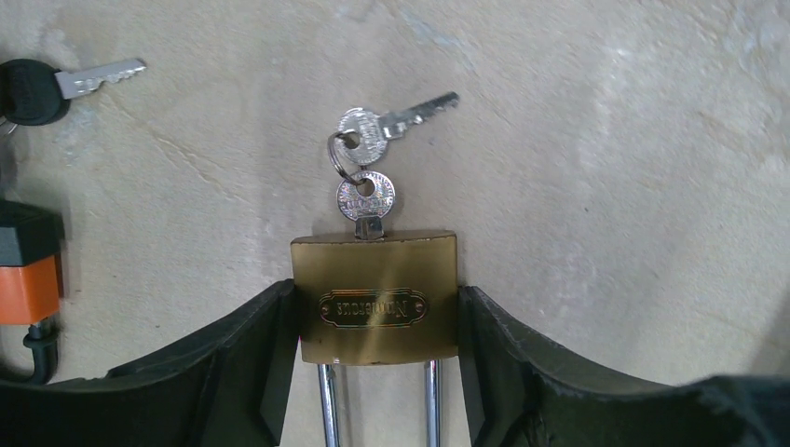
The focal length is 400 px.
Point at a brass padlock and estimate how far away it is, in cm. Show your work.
Pixel: (376, 279)
Edges: (371, 171), (377, 364)
Apparent size = sqrt((377 - 371)^2 + (364 - 171)^2) = 193 px
Actual size ≈ 6.7 cm
Distance = focal length * actual size / apparent size = 400 * 6.7 / 193 = 13.9 cm
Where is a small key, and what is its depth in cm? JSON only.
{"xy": [39, 88], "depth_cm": 14.0}
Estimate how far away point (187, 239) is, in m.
0.156
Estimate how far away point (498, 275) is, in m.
0.152
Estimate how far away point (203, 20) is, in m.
0.137
